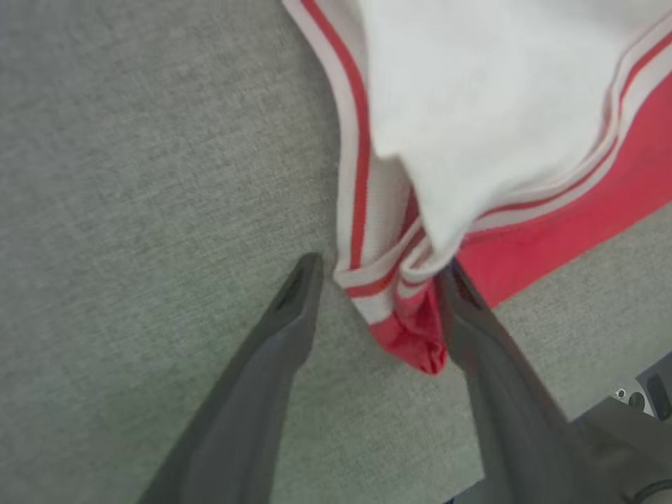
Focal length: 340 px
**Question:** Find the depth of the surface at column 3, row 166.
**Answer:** 9.3 centimetres

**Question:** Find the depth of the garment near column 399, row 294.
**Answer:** 10.0 centimetres

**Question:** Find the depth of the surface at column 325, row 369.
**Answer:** 11.3 centimetres

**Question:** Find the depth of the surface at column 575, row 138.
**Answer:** 9.6 centimetres

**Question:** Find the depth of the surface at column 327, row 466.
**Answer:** 11.9 centimetres

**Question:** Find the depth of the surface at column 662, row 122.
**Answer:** 11.1 centimetres

